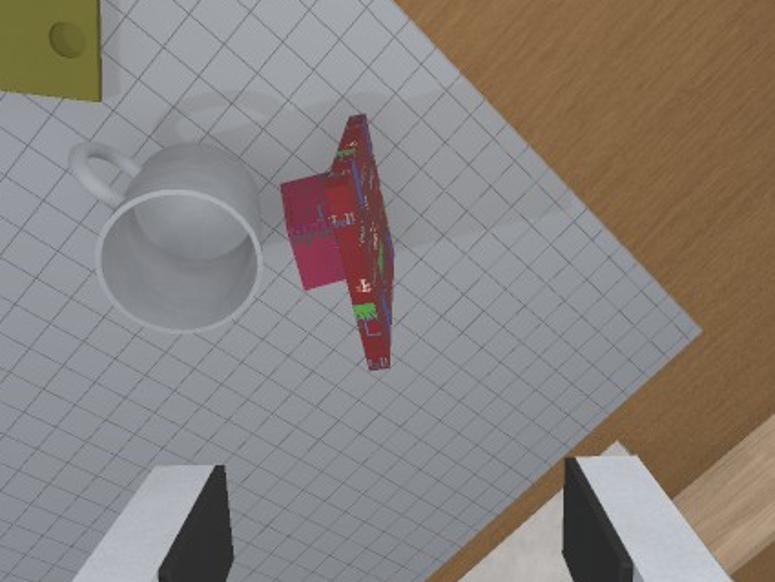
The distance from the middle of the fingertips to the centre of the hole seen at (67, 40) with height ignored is 0.15 m.
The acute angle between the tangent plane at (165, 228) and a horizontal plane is 0°.
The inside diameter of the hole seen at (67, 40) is 0.02 m.
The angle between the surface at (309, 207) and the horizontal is 90°.
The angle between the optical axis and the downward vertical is 31°.
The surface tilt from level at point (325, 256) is 0°.
